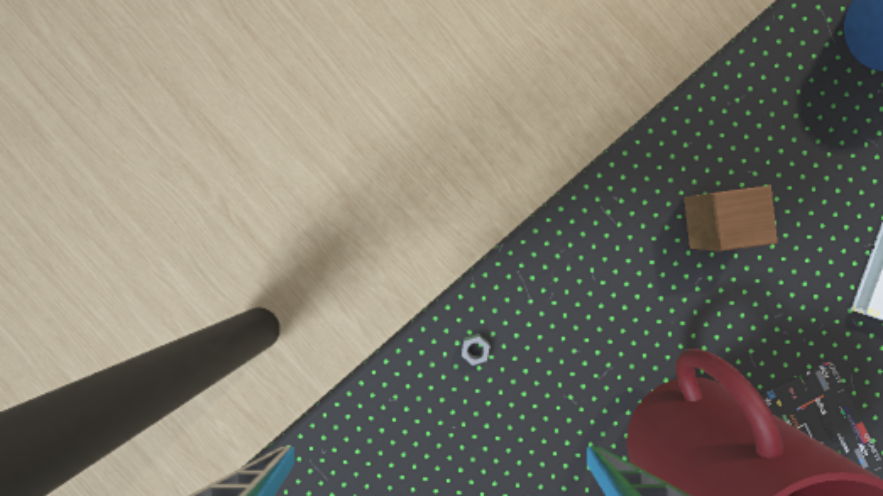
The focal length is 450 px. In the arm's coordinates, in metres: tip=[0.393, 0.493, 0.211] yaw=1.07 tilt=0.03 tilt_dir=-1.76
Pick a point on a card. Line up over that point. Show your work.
Card: at (826, 415)
Going straight down, the gripper lands at: (447, 344)
Offset right in the image ≈ 0.243 m
Offset up in the image ≈ -0.042 m
Image right, in the arm's axes = (cos(yaw), sin(yaw)) = (cos(1.07), sin(1.07)) = (0.480, 0.877)
Image up, in the arm's axes = (-sin(yaw), cos(yaw)) = (-0.877, 0.480)
Move = offset right × image right + offset up × image up = 0.243 × (0.480, 0.877) + (-0.042) × (-0.877, 0.480) = (0.153, 0.193) m
Goal = tip + move = (0.393, 0.493) + (0.153, 0.193) = (0.546, 0.686) m
Distance to move = √(0.153² + 0.193²) = 0.246 m
Lined up before the move (within 0.02 m)? 0.246 ≥ 0.02, so no
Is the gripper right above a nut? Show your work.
Nut: at (476, 358)
Going straight down, the gripper lands at: (447, 344)
Offset right in the image ≈ 0.019 m
Offset up in the image ≈ -0.007 m
Image right, in the arm's axes = (cos(yaw), sin(yaw)) = (cos(1.07), sin(1.07)) = (0.480, 0.877)
Image up, in the arm's axes = (-sin(yaw), cos(yaw)) = (-0.877, 0.480)
Move = offset right × image right + offset up × image up = 0.019 × (0.480, 0.877) + (-0.007) × (-0.877, 0.480) = (0.015, 0.013) m
Goal = tip + move = (0.393, 0.493) + (0.015, 0.013) = (0.408, 0.506) m
Distance to move = √(0.015² + 0.013²) = 0.01985 m
Lined up (within 0.02 m)? 0.01985 < 0.02, so yes
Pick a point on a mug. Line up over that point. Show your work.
Mug: at (755, 476)
Going straight down, the gripper lands at: (447, 344)
Offset right in the image ≈ 0.133 m
Offset up in the image ≈ -0.028 m
Image right, in the arm's axes = (cos(yaw), sin(yaw)) = (cos(1.07), sin(1.07)) = (0.480, 0.877)
Image up, in the arm's axes = (-sin(yaw), cos(yaw)) = (-0.877, 0.480)
Move = offset right × image right + offset up × image up = 0.133 × (0.480, 0.877) + (-0.028) × (-0.877, 0.480) = (0.088, 0.103) m
Goal = tip + move = (0.393, 0.493) + (0.088, 0.103) = (0.481, 0.596) m
Distance to move = √(0.088² + 0.103²) = 0.135 m
Lined up before the move (within 0.02 m)? 0.135 ≥ 0.02, so no
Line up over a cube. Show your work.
Cube: at (731, 219)
Going straight down, the gripper lands at: (447, 344)
Offset right in the image ≈ 0.159 m
Offset up in the image ≈ 0.082 m
Image right, in the arm's axes = (cos(yaw), sin(yaw)) = (cos(1.07), sin(1.07)) = (0.480, 0.877)
Image up, in the arm's axes = (-sin(yaw), cos(yaw)) = (-0.877, 0.480)
Move = offset right × image right + offset up × image up = 0.159 × (0.480, 0.877) + 0.082 × (-0.877, 0.480) = (0.004, 0.179) m
Goal = tip + move = (0.393, 0.493) + (0.004, 0.179) = (0.397, 0.672) m
Distance to move = √(0.004² + 0.179²) = 0.179 m
Lined up before the move (within 0.02 m)? 0.179 ≥ 0.02, so no
